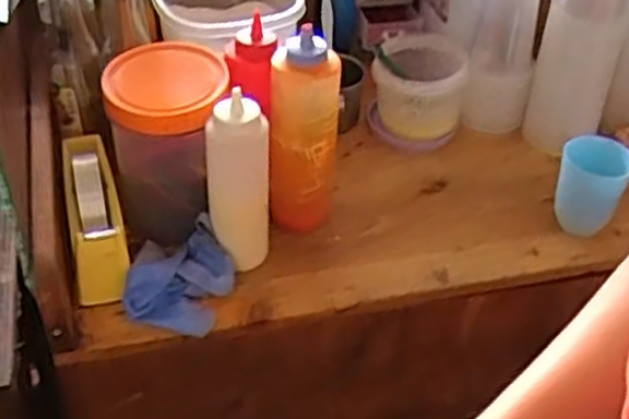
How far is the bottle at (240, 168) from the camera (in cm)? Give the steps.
Opposite edges: (237, 87), (237, 271)
True size ≈ 18.0 cm
Apparent size = 271 − 87 = 184 px
Focal length ≈ 830 px
Depth = focal length × true size ÷ apparent size = 830 × 18.0 ÷ 184 = 81.2 cm
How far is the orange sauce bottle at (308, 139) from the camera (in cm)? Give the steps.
Opposite edges: (308, 23), (299, 231)
True size ≈ 21.2 cm
Apparent size = √((308 − 299)² + (231 − 23)²) = 208 px
Depth = focal length × true size ÷ apparent size = 830 × 21.2 ÷ 208 = 84.6 cm
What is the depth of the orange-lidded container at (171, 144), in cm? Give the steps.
Opposite edges: (164, 42), (164, 245)
True size ≈ 21.5 cm
Apparent size = 245 − 42 = 203 px
Depth = focal length × true size ÷ apparent size = 830 × 21.5 ÷ 203 = 87.9 cm
